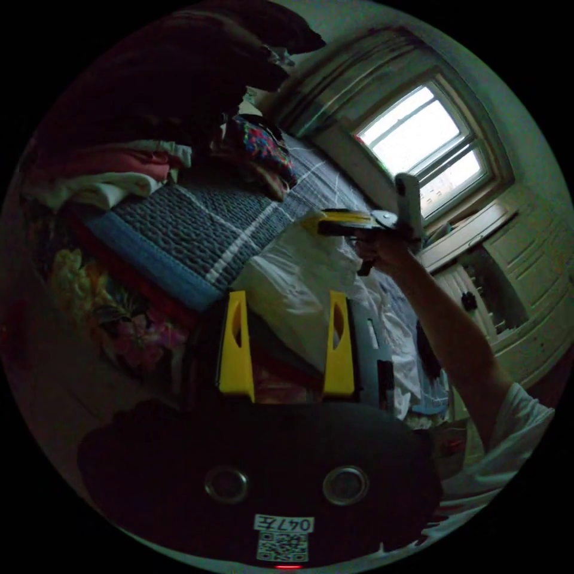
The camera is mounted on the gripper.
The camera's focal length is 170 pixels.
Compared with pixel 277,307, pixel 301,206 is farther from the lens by 30.3 cm.
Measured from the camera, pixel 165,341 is 15.4 cm away.
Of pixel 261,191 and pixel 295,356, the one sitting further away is pixel 261,191.
